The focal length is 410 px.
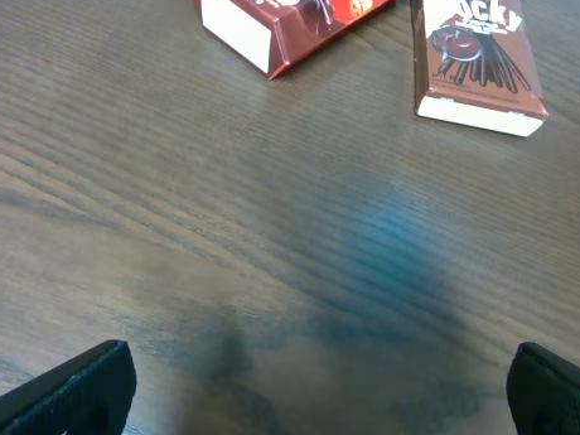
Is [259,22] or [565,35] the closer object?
[259,22]

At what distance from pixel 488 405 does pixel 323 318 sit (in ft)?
0.27

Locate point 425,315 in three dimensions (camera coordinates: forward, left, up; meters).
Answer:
(0.192, -0.065, -0.047)

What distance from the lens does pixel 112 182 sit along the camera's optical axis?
203 millimetres

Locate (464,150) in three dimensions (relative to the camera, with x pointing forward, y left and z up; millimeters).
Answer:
(244, -107, 41)

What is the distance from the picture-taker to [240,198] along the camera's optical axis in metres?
0.21

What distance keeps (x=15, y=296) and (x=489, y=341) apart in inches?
8.27

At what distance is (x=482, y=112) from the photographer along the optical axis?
238 mm

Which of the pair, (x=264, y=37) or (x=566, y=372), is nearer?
(x=566, y=372)

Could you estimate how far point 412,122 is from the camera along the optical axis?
24.8 cm

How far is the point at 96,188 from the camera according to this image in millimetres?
200

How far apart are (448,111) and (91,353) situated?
8.85 inches

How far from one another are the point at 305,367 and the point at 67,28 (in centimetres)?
23.1

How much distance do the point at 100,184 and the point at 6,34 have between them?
114 millimetres

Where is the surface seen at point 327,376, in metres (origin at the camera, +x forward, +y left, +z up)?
(0.174, -0.016, -0.068)

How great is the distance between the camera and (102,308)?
17.5cm

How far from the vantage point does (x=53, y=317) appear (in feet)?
0.56

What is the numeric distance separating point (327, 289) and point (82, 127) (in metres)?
0.15

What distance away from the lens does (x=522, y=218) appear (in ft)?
0.74

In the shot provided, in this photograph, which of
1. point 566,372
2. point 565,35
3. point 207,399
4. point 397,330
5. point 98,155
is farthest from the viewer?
point 565,35

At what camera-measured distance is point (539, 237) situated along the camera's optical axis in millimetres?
222

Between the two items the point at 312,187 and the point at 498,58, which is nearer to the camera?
the point at 312,187

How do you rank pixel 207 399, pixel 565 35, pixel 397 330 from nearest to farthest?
pixel 207 399 < pixel 397 330 < pixel 565 35
